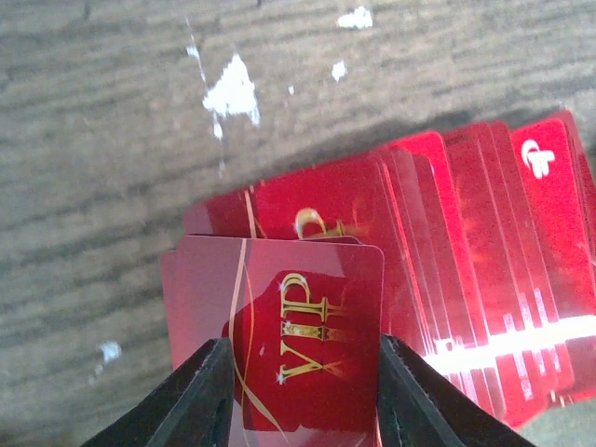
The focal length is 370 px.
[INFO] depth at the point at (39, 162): 4 in
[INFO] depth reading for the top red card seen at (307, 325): 4 in
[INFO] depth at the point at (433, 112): 4 in
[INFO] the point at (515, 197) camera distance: 4 in
